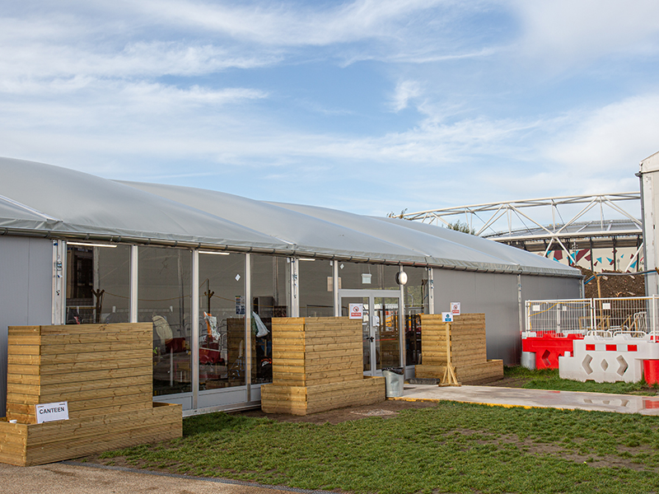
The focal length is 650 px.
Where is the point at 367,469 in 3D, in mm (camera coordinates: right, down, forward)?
(438, 2556, 7492)

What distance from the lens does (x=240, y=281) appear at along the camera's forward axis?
13.1 metres

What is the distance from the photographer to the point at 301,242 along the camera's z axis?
46.8 ft

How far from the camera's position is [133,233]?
11029 millimetres

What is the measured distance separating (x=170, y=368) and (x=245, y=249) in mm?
2784

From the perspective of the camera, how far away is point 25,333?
8704 millimetres

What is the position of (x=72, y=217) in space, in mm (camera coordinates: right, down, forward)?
(-4114, -468, 10399)

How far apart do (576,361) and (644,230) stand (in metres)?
5.27

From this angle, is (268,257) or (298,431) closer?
(298,431)

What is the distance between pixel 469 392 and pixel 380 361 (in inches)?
105

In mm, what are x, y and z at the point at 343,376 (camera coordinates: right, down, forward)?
(289, 2614, 13154)

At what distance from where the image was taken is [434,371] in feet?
54.2

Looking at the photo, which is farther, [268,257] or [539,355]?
[539,355]

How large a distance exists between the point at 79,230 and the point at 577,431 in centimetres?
814

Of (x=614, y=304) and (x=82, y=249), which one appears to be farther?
(x=614, y=304)

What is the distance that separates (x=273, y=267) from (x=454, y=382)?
5517mm

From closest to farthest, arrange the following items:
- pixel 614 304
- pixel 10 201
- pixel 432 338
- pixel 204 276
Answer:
pixel 10 201 → pixel 204 276 → pixel 432 338 → pixel 614 304

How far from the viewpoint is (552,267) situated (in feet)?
81.7

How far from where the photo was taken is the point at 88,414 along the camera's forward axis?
29.2 feet

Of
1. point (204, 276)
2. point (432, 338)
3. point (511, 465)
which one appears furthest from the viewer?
point (432, 338)

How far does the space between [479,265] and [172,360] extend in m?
11.2

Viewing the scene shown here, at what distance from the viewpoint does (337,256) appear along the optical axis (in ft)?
49.5

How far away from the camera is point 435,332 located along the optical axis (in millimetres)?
16621
